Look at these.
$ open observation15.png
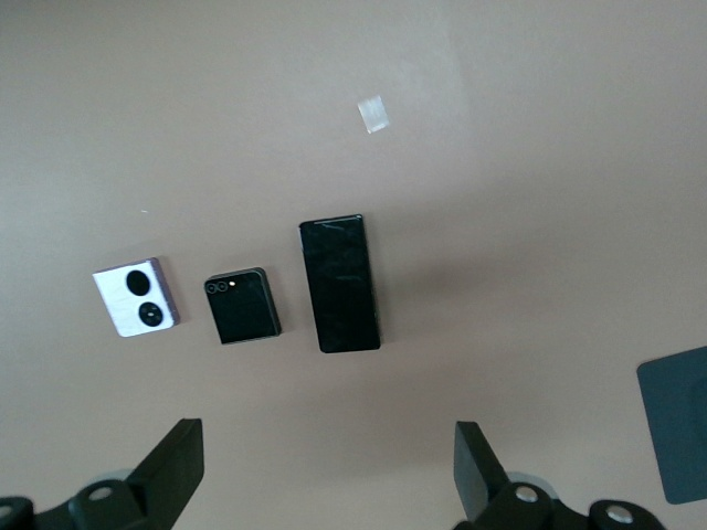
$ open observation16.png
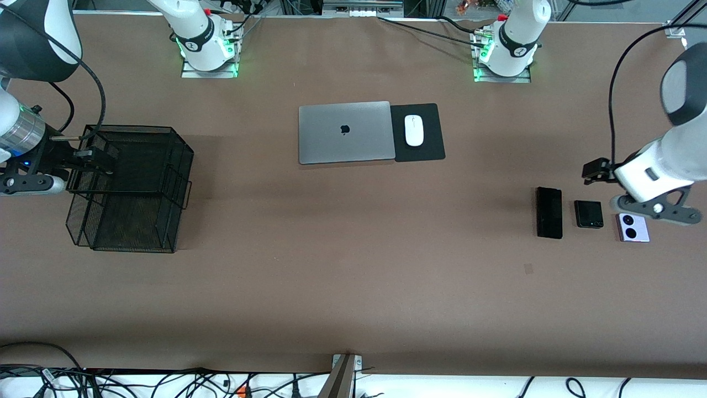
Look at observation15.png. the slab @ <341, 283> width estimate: 7.0 cm.
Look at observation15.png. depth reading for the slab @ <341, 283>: 47.1 cm.
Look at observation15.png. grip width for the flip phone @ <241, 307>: 7.4 cm.
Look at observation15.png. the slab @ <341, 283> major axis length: 15.3 cm.
